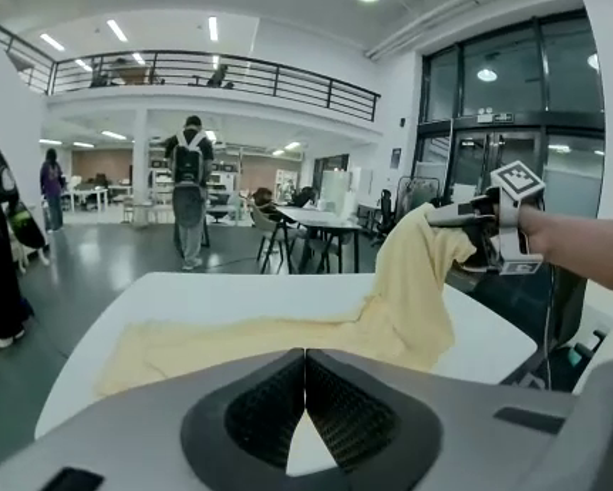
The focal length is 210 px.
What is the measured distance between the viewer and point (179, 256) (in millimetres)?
2717

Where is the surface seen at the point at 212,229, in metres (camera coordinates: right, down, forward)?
(-1.925, -0.319, 4.192)

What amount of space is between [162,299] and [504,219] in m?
0.74

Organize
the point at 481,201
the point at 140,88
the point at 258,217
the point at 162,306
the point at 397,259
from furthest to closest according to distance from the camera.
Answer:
the point at 140,88 > the point at 258,217 > the point at 162,306 > the point at 397,259 > the point at 481,201

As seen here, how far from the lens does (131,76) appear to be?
10.306 feet

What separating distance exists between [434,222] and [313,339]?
0.34 metres

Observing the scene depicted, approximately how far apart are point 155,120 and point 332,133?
4.28 metres

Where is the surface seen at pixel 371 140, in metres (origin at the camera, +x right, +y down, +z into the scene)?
(1.703, -2.736, 5.129)

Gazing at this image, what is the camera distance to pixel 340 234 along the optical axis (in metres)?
2.12

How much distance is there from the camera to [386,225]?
4207 mm

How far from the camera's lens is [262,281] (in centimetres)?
71.7

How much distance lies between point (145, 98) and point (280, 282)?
5078mm

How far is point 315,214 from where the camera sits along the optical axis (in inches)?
96.04

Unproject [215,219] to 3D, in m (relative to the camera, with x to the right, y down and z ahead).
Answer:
(-2.387, -0.670, 5.361)

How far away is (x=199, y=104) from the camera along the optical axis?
3.68 m

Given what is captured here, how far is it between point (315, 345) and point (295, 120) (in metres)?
5.04

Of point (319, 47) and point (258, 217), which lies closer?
point (258, 217)

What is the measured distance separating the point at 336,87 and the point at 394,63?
5.552 feet

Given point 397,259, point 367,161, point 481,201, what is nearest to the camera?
point 481,201

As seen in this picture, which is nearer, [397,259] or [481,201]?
[481,201]

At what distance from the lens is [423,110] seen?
13.536ft

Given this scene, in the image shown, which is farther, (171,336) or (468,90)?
(468,90)

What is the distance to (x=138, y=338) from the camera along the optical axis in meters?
0.36
